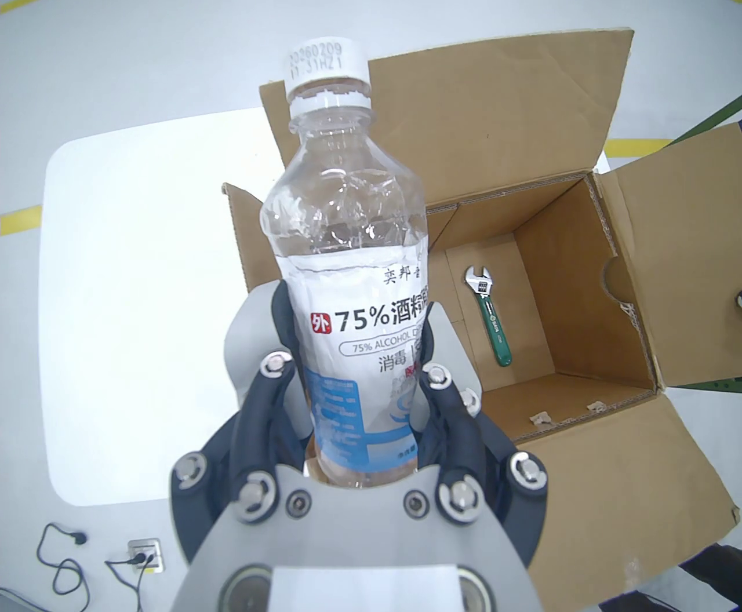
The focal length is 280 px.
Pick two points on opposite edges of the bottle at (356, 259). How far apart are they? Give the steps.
True size ≈ 5.6 cm
Opposite edges: (282, 277), (427, 243)
Apparent size = sqrt((427 - 282)^2 + (277 - 243)^2) = 149 px
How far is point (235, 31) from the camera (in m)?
1.183
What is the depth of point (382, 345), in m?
0.102
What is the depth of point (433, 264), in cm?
43.4
